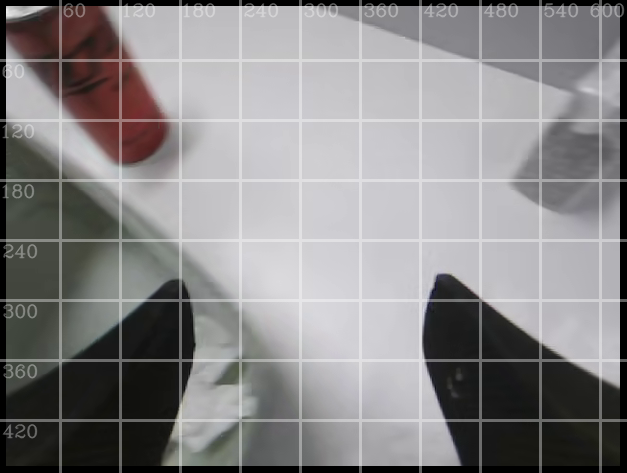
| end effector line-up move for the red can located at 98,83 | Left 11 centimetres and up 3 centimetres. |
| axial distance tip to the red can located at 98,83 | 17 centimetres. |
